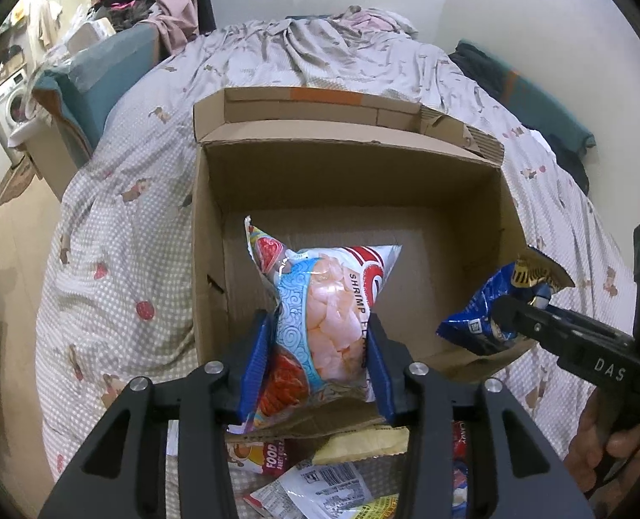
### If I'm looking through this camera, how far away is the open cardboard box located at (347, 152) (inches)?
7.1 in

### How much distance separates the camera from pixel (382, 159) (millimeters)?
193 mm

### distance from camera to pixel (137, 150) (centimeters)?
30.4 cm

